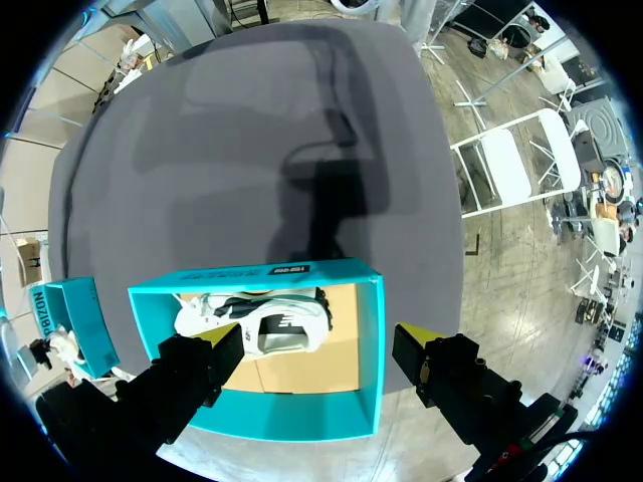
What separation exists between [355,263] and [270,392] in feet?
1.129

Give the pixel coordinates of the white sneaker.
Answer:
(256,323)

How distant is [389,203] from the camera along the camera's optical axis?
0.363 metres

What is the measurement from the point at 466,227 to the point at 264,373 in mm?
1409

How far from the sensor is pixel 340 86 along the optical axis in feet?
1.132

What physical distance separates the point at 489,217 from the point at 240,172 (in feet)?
5.263

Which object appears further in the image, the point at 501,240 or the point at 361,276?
the point at 501,240

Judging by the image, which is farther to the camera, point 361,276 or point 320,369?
point 320,369

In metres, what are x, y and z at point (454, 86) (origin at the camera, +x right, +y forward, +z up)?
(1.090, 1.085, 1.284)

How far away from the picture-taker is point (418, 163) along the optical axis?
0.359 meters

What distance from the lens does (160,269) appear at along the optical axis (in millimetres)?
364

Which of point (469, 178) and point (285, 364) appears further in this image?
point (469, 178)

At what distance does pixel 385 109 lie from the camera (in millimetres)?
350

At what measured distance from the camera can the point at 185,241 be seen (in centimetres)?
36.1

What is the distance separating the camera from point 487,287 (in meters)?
1.200

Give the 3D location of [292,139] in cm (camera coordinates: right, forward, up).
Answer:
(-4.9, 35.2, 19.5)

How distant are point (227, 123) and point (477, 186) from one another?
1.540 m

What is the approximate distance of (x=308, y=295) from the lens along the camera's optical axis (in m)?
0.335
